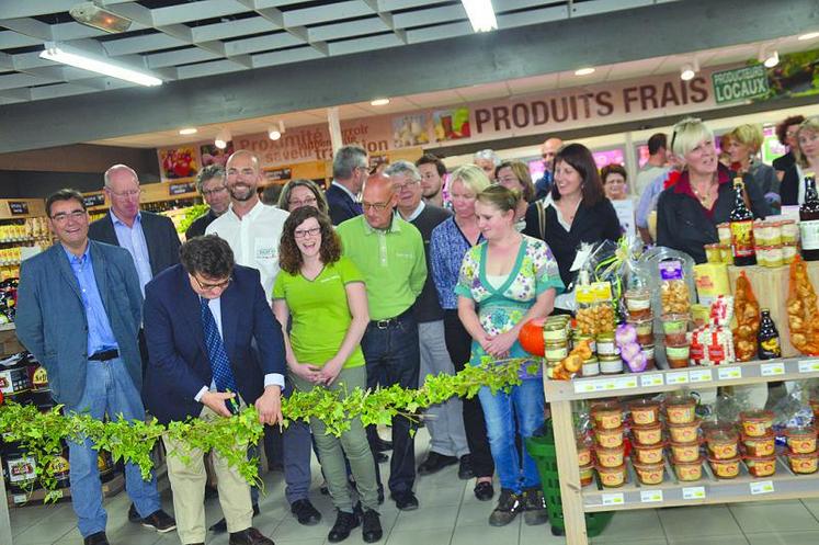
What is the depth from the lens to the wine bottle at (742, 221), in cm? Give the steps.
Edge pixels: (739, 175), (743, 265)
True size parallel to the image plane ≈ 36.7 cm
Size in the image = √((743 - 739)² + (265 - 175)²) = 90 px
Focal length ≈ 800 px
Distance from the camera = focal length × true size / size in the image = 800 × 36.7 / 90 = 326.2 cm
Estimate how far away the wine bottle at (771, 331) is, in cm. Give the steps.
Edge pixels: (766, 309), (770, 359)
True size parallel to the image plane ≈ 19.0 cm
Size in the image = √((770 - 766)² + (359 - 309)²) = 50 px
Distance from the camera = focal length × true size / size in the image = 800 × 19.0 / 50 = 304.0 cm
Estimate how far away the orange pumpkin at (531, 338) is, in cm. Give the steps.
Edge pixels: (534, 319), (534, 356)
True size parallel to the image plane ≈ 16.4 cm
Size in the image = 356 - 319 = 37 px
Distance from the camera = focal length × true size / size in the image = 800 × 16.4 / 37 = 354.6 cm
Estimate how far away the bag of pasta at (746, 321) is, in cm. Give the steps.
Edge pixels: (746, 272), (744, 361)
True size parallel to the image plane ≈ 34.6 cm
Size in the image = √((746 - 744)² + (361 - 272)²) = 89 px
Distance from the camera = focal length × true size / size in the image = 800 × 34.6 / 89 = 311.0 cm
